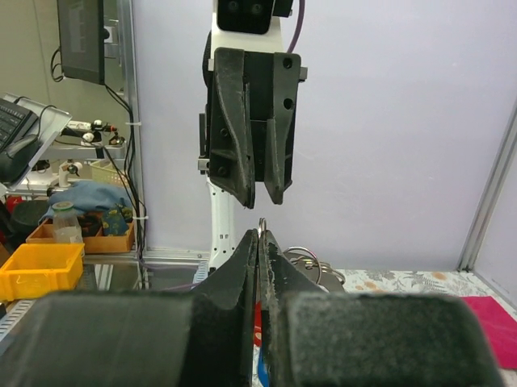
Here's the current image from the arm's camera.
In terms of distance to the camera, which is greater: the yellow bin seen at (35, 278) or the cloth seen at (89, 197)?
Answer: The cloth
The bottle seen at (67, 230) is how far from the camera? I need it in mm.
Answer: 792 millimetres
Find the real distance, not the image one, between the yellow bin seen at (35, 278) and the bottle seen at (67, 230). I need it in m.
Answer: 0.149 metres
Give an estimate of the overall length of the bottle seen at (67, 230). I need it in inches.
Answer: 4.1 inches
